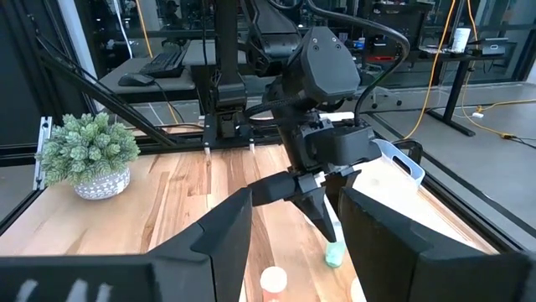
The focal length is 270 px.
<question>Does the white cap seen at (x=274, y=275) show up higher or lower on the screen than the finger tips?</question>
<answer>lower</answer>
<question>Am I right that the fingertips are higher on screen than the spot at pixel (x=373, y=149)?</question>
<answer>no</answer>
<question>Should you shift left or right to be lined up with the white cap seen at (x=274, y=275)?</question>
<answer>left</answer>
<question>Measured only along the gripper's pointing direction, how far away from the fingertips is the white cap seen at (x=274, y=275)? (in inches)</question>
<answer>4.4 in</answer>
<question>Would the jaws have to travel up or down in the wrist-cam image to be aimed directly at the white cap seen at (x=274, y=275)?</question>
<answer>down</answer>
